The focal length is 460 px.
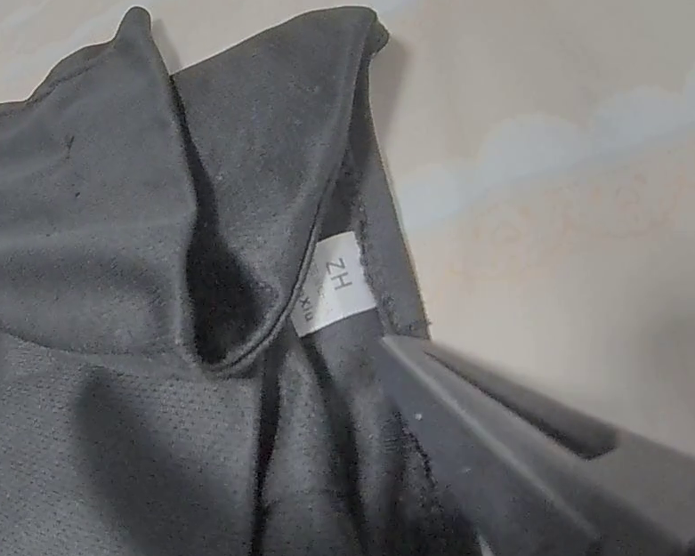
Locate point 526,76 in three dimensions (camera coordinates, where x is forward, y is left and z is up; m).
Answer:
(0.120, -0.051, 0.049)

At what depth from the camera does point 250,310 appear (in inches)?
4.08

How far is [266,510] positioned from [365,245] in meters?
0.06

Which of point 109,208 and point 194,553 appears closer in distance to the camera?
point 194,553

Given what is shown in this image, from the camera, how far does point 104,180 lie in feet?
0.43

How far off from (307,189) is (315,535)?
7.3 cm

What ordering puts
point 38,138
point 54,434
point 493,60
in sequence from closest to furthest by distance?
point 54,434 → point 493,60 → point 38,138

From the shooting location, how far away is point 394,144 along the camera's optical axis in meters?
0.12

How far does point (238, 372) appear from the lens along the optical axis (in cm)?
9.9

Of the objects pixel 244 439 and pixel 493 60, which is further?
pixel 493 60

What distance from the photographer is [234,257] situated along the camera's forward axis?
0.11m

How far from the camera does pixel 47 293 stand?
0.349ft

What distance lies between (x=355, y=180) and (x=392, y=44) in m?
0.05

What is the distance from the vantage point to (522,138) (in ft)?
0.38

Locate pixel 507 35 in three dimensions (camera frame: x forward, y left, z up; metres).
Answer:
(0.125, -0.050, 0.064)

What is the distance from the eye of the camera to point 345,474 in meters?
0.09

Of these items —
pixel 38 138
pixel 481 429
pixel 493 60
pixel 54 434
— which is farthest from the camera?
pixel 38 138

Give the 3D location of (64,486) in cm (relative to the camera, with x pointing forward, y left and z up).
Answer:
(9.6, 6.0, -5.4)

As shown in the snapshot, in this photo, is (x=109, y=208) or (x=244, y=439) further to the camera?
(x=109, y=208)

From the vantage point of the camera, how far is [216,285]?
106mm

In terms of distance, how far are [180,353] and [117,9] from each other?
197 millimetres

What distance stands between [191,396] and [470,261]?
0.219ft
